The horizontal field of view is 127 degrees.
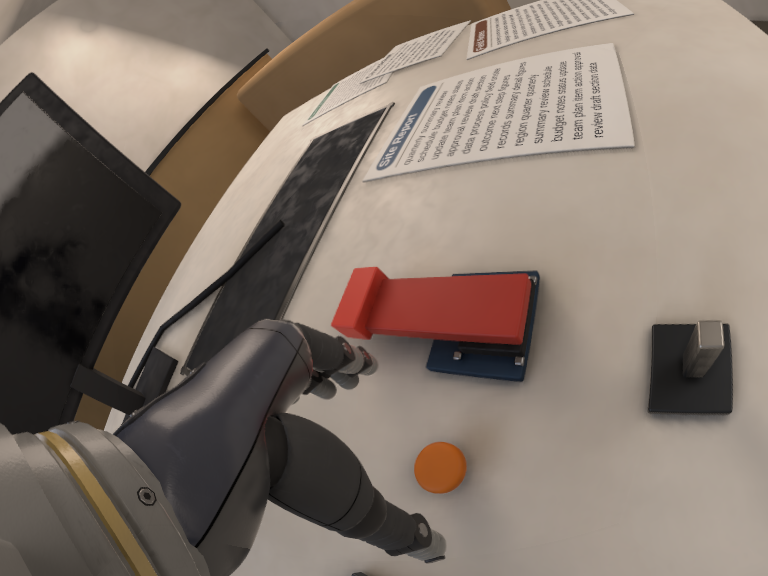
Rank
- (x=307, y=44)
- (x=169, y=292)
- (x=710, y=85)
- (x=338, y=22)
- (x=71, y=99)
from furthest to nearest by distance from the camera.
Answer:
1. (x=71, y=99)
2. (x=307, y=44)
3. (x=338, y=22)
4. (x=169, y=292)
5. (x=710, y=85)

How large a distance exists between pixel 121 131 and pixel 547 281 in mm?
2354

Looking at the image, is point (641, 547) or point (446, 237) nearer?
point (641, 547)

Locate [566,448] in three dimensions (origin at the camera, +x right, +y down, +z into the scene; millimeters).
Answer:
(117, 103, 185)

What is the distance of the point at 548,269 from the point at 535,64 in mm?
394

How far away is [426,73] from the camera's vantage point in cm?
65.1

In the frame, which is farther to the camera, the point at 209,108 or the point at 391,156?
the point at 209,108

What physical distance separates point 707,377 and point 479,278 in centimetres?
18.0

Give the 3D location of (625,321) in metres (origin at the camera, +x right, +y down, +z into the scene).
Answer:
(0.170, 0.024, 0.203)

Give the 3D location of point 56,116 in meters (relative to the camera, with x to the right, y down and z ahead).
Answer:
(-0.648, -0.339, 0.406)

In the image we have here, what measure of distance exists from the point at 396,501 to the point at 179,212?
1.65 meters

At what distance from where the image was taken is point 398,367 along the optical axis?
298mm

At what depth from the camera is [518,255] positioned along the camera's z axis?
0.943ft

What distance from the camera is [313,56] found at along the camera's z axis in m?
1.19

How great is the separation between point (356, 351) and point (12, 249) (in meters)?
0.69

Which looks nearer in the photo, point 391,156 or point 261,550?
point 261,550

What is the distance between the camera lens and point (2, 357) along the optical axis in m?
0.34

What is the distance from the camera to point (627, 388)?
18.0 cm

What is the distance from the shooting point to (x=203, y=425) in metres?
0.07

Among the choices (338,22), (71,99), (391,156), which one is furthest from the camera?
(71,99)

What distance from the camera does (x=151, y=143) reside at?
1711mm

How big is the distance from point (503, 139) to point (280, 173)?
586 mm

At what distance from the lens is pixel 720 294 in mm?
163
